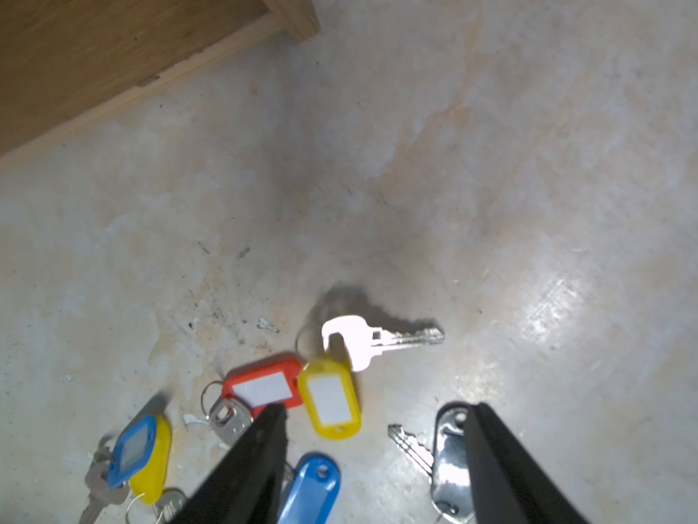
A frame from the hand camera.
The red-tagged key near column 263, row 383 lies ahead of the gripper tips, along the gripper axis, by 0.050 m.
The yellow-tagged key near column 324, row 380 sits 0.045 m from the gripper's fingertips.
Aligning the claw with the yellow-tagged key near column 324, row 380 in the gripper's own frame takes 0.016 m left and 0.023 m down.
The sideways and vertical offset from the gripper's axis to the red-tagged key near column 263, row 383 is 0.049 m left and 0.042 m down.
